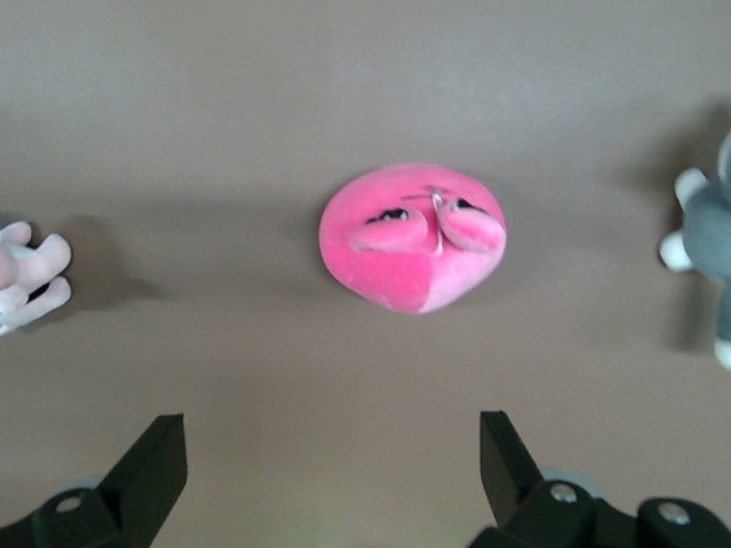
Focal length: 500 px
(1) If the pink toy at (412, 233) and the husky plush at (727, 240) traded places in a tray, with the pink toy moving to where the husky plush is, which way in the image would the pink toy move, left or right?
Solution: right
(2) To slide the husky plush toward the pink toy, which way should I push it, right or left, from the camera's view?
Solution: left
